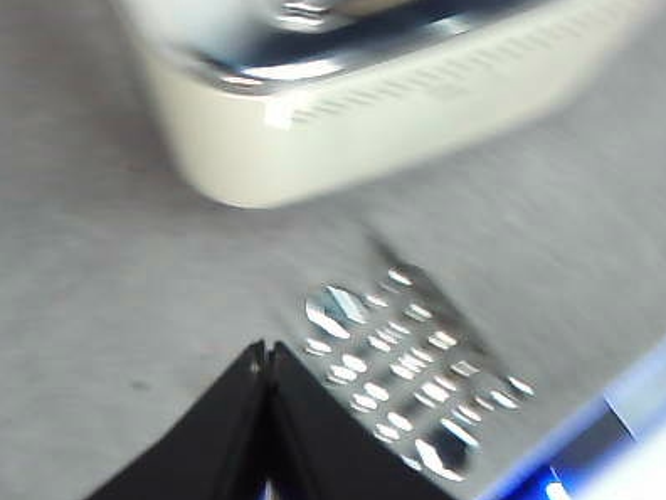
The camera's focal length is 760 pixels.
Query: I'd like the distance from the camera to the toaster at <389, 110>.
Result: 0.329 m
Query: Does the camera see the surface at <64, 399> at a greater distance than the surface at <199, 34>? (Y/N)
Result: Y
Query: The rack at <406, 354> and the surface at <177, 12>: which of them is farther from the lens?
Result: the rack at <406, 354>
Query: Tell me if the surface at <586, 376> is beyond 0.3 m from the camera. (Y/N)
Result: Y
